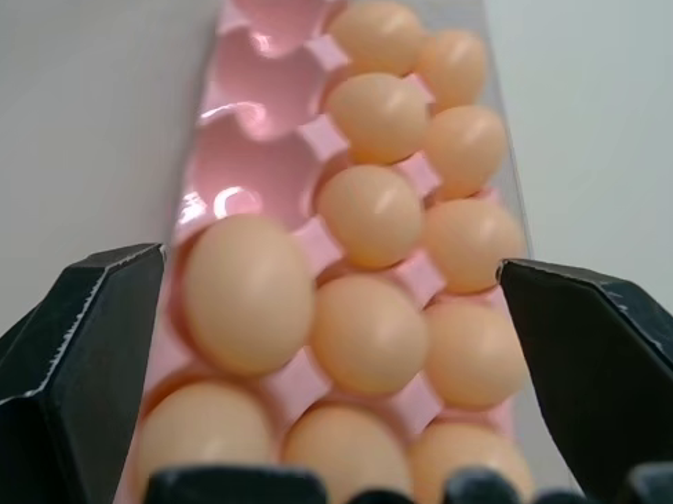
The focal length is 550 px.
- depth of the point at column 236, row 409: 14.9 centimetres
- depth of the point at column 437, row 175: 23.9 centimetres
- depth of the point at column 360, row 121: 21.7 centimetres
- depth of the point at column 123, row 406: 7.5 centimetres
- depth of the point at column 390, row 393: 17.9 centimetres
